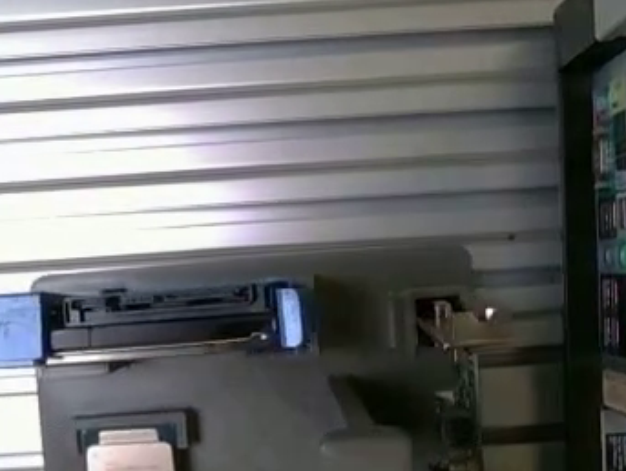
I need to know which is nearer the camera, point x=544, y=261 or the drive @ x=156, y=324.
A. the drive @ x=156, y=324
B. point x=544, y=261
A
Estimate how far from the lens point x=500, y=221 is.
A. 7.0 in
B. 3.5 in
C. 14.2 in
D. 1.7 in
C
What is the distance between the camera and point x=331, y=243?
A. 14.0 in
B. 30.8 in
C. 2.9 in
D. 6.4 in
A
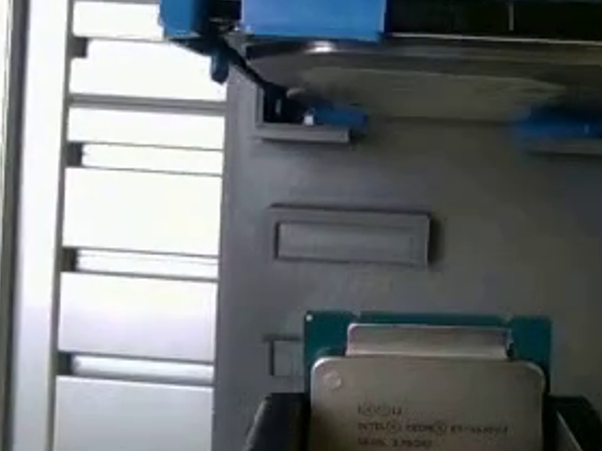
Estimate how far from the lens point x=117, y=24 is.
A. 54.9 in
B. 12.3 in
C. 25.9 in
B
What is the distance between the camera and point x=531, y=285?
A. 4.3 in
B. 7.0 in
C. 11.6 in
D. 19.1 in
C
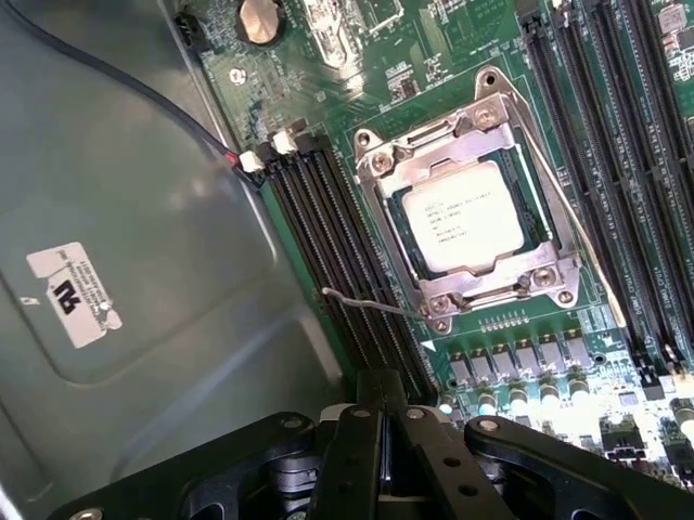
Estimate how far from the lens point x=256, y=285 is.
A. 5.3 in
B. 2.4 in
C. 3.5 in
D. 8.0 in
D
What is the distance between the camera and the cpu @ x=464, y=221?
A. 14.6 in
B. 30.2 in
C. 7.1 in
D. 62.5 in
C
